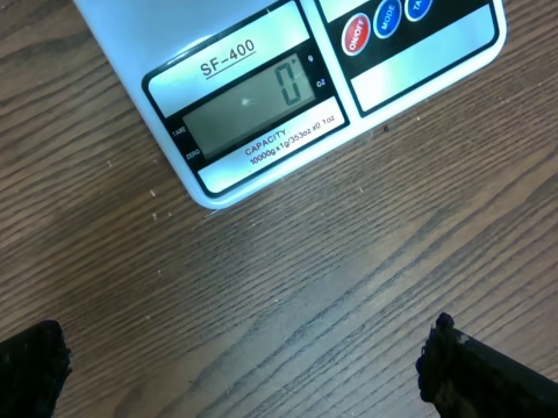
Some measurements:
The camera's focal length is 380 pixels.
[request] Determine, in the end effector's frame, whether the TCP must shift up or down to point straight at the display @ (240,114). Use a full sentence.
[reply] In the gripper's frame, pointing straight at the display @ (240,114) requires the gripper to move up.
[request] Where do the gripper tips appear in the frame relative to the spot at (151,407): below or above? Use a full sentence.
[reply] In the frame, the gripper tips are above the spot at (151,407).
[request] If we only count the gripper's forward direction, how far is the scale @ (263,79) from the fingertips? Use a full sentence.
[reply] The approach depth from the fingertips to the scale @ (263,79) is about 8.5 centimeters.
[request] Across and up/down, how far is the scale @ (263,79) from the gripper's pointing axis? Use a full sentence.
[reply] Aligning the claw with the scale @ (263,79) in gripper coordinates takes 0.5 centimeters to the right and 5.3 centimeters up.
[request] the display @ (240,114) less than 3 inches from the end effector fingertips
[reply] no
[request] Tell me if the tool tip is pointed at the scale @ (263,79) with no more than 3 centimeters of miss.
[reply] no
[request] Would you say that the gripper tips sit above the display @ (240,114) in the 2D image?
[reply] No.
